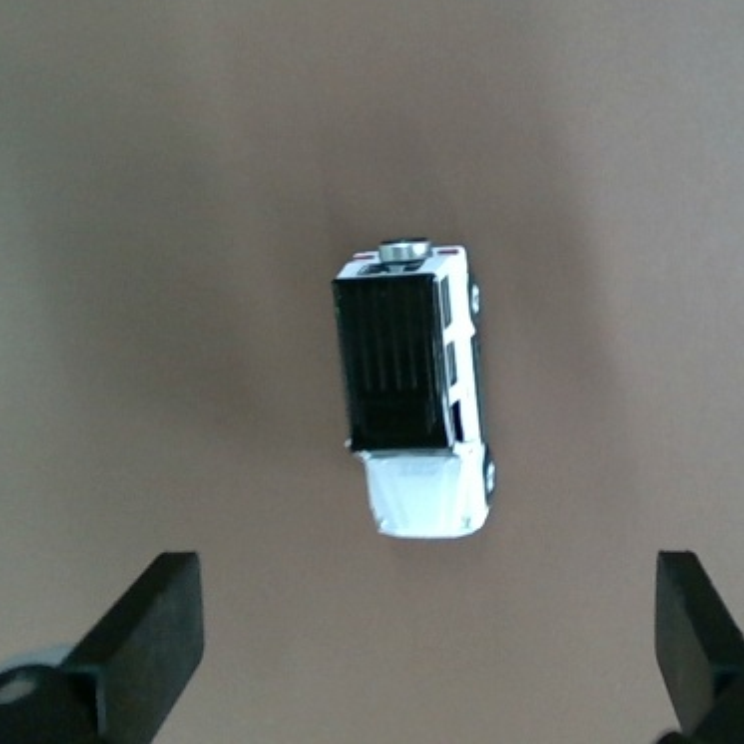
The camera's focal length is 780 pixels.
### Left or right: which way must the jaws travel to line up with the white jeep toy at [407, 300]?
left

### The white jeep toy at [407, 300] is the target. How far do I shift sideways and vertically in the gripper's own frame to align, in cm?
1.7 left; 4.1 up

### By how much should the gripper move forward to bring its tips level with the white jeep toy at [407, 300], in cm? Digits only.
13.1

